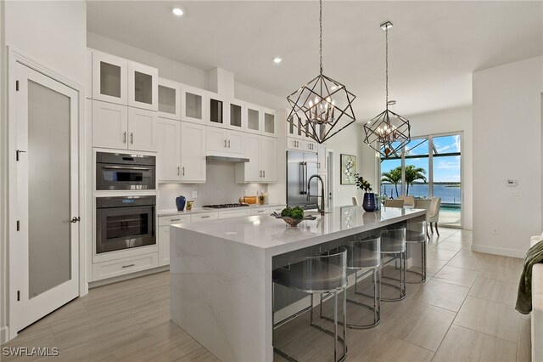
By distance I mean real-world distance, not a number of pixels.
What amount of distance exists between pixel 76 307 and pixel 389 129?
402 cm

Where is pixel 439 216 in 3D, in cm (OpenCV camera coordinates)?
(469, 98, 779)

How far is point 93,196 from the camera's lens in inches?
126

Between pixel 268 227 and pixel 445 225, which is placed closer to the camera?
pixel 268 227

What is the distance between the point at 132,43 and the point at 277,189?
3374 millimetres

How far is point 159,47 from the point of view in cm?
405

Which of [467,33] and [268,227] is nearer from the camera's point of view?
[268,227]

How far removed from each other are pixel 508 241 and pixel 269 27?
5059 mm

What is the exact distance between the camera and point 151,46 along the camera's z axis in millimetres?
4020

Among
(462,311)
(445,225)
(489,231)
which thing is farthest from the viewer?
(445,225)

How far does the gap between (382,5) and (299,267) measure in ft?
9.72

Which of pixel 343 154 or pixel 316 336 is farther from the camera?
pixel 343 154

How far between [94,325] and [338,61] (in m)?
4.60

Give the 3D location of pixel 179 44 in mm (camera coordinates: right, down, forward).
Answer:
(-1306, -1932, 3969)

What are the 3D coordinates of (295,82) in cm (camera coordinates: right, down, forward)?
(47, -192, 548)

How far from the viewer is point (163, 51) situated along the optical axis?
418 centimetres

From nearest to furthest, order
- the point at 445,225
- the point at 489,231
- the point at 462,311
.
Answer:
the point at 462,311, the point at 489,231, the point at 445,225

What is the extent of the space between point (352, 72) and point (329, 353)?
445cm

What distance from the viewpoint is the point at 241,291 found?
1.74 m

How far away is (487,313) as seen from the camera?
2570 millimetres

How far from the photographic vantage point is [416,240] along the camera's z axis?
3.30 m

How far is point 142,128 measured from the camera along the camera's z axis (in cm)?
363

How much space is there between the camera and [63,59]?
2832 millimetres
